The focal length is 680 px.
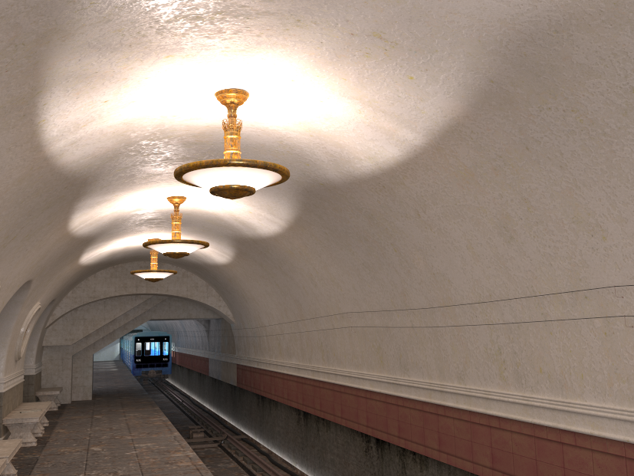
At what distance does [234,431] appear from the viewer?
20200 mm

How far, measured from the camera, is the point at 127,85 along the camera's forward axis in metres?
5.30

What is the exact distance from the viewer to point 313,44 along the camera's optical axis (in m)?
5.01

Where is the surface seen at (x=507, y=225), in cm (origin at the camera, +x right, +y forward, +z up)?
(171, 607, 11)

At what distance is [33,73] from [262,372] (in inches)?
553

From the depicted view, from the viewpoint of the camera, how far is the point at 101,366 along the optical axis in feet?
148

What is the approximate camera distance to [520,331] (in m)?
6.56

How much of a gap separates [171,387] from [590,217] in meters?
36.0

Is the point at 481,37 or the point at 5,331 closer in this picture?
the point at 481,37

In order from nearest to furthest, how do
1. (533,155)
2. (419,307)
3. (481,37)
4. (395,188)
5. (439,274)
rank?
(481,37) → (533,155) → (395,188) → (439,274) → (419,307)

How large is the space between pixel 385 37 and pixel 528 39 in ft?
3.31

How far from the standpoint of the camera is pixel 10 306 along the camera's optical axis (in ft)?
39.7

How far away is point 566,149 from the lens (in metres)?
4.87

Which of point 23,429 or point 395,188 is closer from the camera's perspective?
point 395,188

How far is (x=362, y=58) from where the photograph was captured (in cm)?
511

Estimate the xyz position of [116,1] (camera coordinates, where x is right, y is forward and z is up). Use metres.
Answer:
(-1.15, 3.86, 1.35)

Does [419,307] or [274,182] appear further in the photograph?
[419,307]

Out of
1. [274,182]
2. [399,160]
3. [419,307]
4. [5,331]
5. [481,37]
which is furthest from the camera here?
[5,331]

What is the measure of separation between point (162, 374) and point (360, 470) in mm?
29113

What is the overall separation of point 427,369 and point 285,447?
26.2 ft

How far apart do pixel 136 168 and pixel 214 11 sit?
13.7 ft

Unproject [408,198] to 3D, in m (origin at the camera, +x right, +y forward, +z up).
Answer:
(0.97, 7.14, 0.42)

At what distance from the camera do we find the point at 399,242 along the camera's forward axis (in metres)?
8.10
